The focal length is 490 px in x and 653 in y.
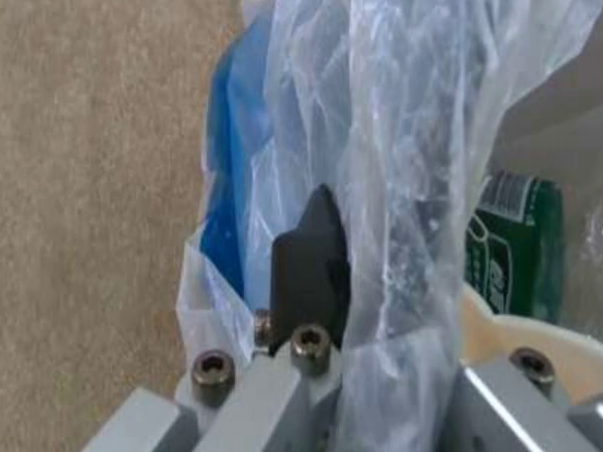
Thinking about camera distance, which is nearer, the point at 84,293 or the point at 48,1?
the point at 84,293

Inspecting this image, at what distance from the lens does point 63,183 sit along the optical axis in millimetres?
433

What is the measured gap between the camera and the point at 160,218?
43.5 cm

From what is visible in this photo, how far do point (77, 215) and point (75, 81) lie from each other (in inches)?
4.32

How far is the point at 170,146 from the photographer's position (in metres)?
0.46

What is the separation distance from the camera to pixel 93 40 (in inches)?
19.14

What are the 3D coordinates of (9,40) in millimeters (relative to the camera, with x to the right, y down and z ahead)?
(-291, -139, 475)

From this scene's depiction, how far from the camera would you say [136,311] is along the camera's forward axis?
406 millimetres

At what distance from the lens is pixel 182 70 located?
1.599 feet

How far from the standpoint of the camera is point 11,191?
0.42 m

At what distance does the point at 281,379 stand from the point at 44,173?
0.42 metres

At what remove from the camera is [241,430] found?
0.08 metres

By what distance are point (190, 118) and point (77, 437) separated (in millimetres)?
235

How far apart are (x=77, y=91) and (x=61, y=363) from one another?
20.0 centimetres

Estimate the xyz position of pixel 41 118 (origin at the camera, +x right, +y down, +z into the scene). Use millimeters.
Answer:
(-246, -76, 451)
